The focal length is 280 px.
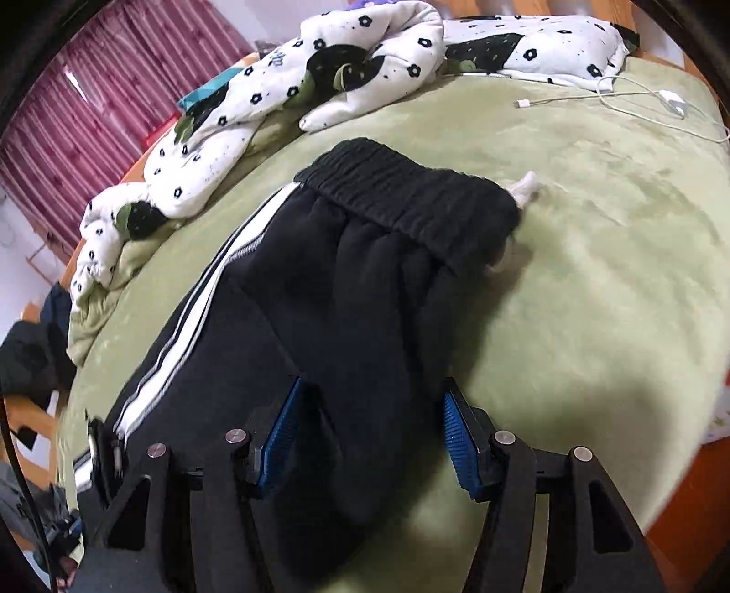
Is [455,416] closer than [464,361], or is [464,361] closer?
[455,416]

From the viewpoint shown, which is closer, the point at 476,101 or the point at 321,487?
the point at 321,487

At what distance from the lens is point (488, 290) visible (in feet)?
0.420

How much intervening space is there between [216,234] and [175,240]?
257mm

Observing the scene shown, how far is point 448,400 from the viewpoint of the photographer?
98 millimetres

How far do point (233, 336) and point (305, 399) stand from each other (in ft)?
0.268

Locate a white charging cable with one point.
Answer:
[639,96]

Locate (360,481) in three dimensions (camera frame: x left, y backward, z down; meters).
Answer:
(0.004, -0.093, 0.065)

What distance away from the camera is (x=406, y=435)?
0.095 metres

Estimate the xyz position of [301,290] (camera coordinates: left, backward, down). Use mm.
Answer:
(33, -132, -10)

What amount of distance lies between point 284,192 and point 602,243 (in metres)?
0.196

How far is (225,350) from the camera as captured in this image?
0.164 m

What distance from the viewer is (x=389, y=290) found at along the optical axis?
0.356 ft

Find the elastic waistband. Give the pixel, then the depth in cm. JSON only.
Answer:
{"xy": [411, 201], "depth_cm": 12.1}

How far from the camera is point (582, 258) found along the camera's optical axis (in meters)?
0.111

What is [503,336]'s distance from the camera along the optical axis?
0.372ft

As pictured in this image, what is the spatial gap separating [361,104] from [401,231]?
423 millimetres

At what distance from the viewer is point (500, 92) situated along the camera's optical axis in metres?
0.269

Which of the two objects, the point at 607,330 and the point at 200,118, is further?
the point at 200,118
